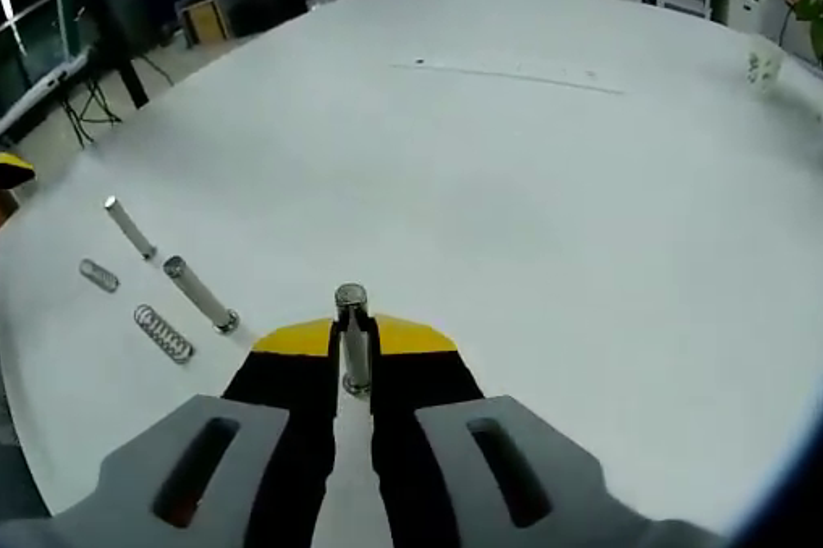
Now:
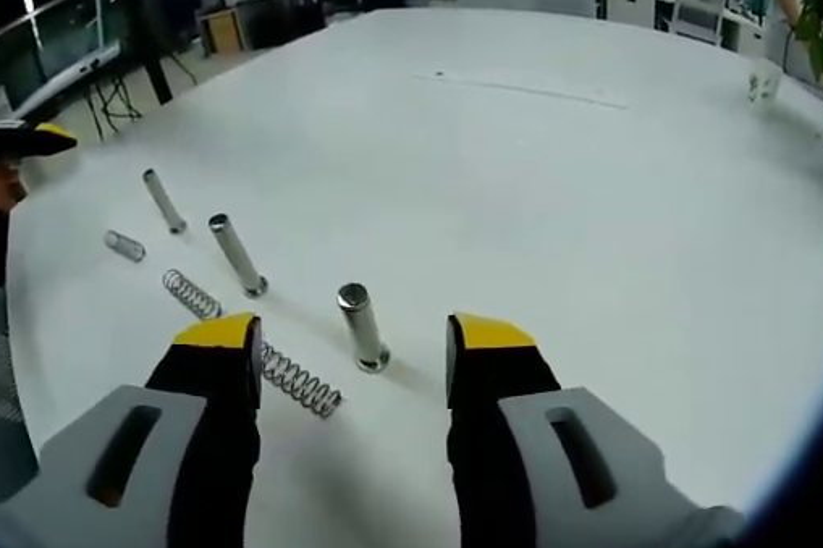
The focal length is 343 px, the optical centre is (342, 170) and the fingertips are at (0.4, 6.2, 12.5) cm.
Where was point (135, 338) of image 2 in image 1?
[115, 377]
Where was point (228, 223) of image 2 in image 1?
[185, 266]
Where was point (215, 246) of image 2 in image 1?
[176, 287]
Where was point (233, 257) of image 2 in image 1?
[195, 298]
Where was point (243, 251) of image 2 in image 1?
[205, 290]
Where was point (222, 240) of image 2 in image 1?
[181, 283]
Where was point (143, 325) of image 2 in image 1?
[124, 361]
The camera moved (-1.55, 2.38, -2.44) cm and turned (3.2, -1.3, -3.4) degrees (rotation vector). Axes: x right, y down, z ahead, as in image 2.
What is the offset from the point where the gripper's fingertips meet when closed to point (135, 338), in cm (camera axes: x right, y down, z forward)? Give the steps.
In image 1: (115, 377)
Lens distortion: too large to triangulate
Depth: about 17.5 cm
Right of the camera: about -13.6 cm
Down from the camera: about 11.0 cm
From the fingertips = (right, down, depth) - fingertips = (-13.6, 11.0, 17.5) - (0.4, 6.2, 12.5) = (-14.0, 4.8, 5.0) cm
Would the fingertips close on that exact spot? no
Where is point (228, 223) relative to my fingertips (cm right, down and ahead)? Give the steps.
In image 1: (185, 266)
Lens distortion: too large to triangulate
Depth: about 17.1 cm
Right of the camera: about -5.9 cm
Down from the camera: about 2.8 cm
From the fingertips = (right, down, depth) - fingertips = (-5.9, 2.8, 17.1) - (0.4, 6.2, 12.5) = (-6.3, -3.4, 4.6) cm
Would the fingertips close on that exact spot? no
